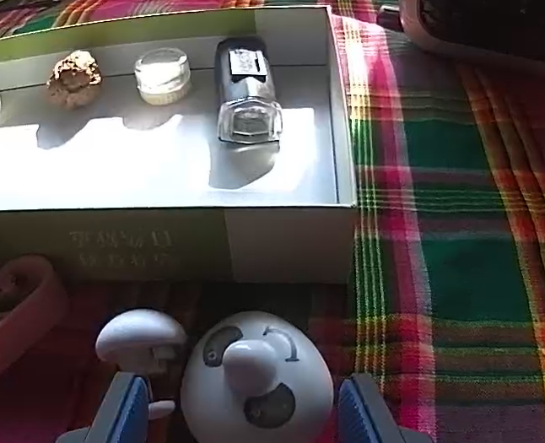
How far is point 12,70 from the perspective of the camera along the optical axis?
0.267 meters

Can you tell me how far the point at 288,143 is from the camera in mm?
220

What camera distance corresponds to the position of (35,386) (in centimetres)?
14.6

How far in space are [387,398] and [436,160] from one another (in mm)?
111

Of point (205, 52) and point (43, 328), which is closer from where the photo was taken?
point (43, 328)

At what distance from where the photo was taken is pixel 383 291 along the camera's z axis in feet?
0.544

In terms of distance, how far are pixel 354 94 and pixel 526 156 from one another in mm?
88

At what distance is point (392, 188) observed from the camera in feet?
0.658

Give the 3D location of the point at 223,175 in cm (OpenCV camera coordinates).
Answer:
(-2.0, -1.8, 20.8)

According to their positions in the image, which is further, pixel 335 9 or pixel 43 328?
pixel 335 9

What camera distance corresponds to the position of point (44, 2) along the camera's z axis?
1.270 feet

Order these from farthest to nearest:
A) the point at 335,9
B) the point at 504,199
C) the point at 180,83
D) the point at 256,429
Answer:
1. the point at 335,9
2. the point at 180,83
3. the point at 504,199
4. the point at 256,429

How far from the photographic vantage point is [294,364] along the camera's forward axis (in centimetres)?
12.6

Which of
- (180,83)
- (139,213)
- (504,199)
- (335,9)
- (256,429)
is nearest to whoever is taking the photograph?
(256,429)

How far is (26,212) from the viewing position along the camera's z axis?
14.8cm

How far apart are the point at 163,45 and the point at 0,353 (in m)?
0.180

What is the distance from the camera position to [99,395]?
0.143 metres

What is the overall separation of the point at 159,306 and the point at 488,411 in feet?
0.356

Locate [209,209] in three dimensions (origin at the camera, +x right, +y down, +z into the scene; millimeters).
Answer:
(-18, -3, 145)

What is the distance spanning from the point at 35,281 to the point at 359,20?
25.1cm

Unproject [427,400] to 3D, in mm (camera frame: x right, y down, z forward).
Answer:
(45, 51, 138)

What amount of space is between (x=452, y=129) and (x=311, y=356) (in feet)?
0.474

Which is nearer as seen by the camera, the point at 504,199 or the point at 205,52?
the point at 504,199
